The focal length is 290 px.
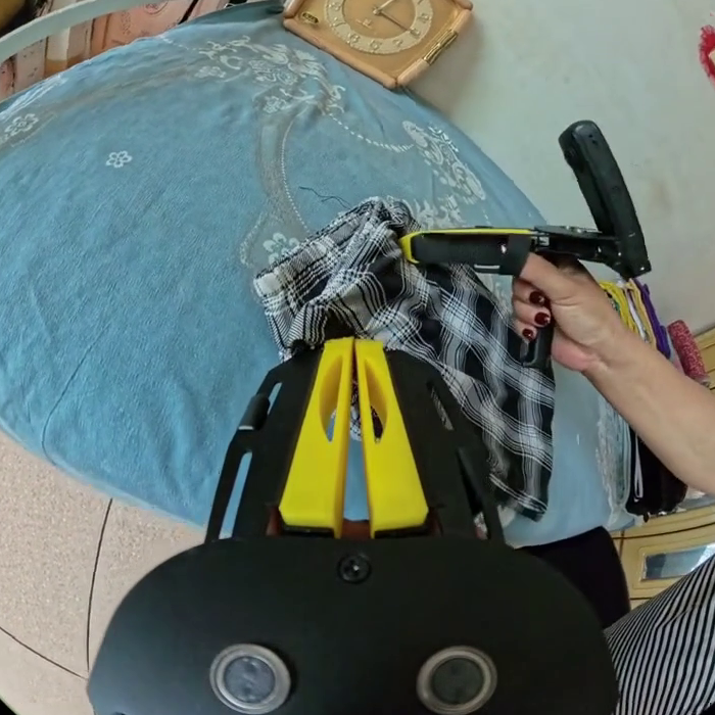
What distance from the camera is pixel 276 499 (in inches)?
2.55

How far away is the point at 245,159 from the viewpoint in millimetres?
250

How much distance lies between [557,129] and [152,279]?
1.175 m

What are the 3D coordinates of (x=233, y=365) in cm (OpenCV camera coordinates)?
(-8.6, 0.5, 18.8)

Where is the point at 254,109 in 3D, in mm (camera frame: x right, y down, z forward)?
(-137, -331, 283)

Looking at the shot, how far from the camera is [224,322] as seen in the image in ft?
0.633

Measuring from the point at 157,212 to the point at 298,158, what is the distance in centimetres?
19.0

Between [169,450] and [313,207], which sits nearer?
[169,450]

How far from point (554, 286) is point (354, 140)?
38.2 cm

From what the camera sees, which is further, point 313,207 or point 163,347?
point 313,207

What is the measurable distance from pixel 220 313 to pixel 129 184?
152 millimetres

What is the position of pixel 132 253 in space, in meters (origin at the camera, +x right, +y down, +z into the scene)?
(-0.165, -0.075, 0.163)

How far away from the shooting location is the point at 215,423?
0.169 m

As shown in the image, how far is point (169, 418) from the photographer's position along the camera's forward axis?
15.4 centimetres

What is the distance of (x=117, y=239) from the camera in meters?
0.159

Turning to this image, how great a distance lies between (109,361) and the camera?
14.0 centimetres

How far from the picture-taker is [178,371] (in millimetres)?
164

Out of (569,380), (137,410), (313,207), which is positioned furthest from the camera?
(569,380)

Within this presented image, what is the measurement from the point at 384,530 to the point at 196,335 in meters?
0.175

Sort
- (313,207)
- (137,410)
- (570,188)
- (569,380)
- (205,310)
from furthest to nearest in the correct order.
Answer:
(570,188), (569,380), (313,207), (205,310), (137,410)

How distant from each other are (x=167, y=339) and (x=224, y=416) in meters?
0.064

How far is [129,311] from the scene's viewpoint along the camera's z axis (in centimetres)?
15.5

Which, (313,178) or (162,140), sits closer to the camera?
(162,140)
